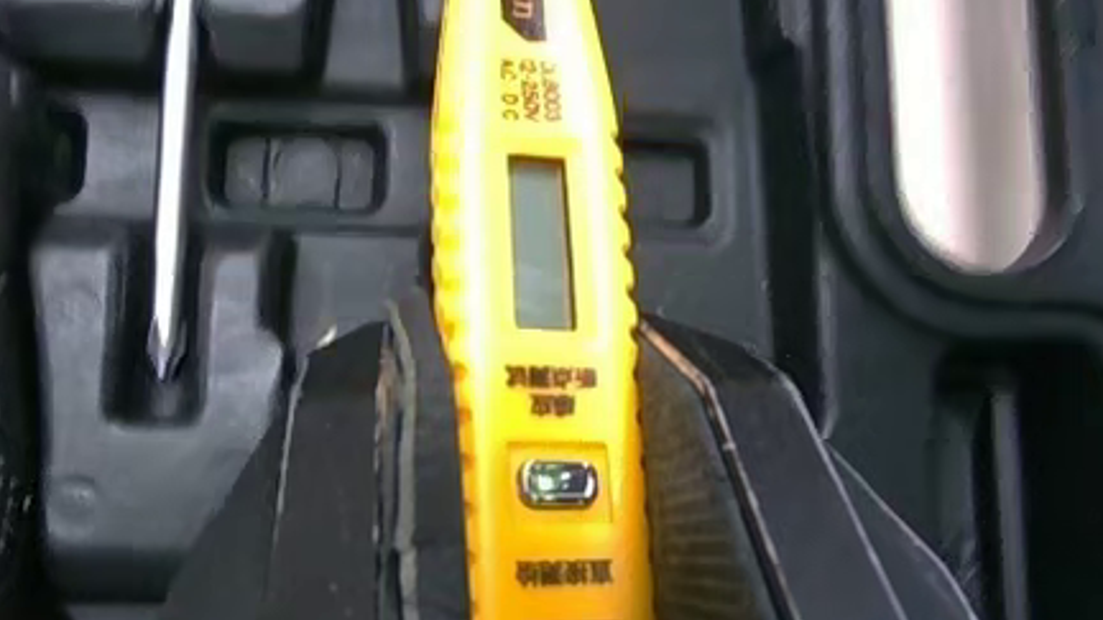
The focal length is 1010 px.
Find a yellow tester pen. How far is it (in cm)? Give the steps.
Pixel: (517, 289)
Edges: (436, 254), (629, 235)
Size in the image = √((629 - 436)² + (254 - 235)²) = 194 px
Physical size ≈ 1.9 cm
Distance = focal length · physical size / size in the image = 1010 · 1.9 / 194 = 9.9 cm
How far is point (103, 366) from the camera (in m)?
0.128
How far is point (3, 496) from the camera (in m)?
0.122
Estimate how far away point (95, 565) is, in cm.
12.5
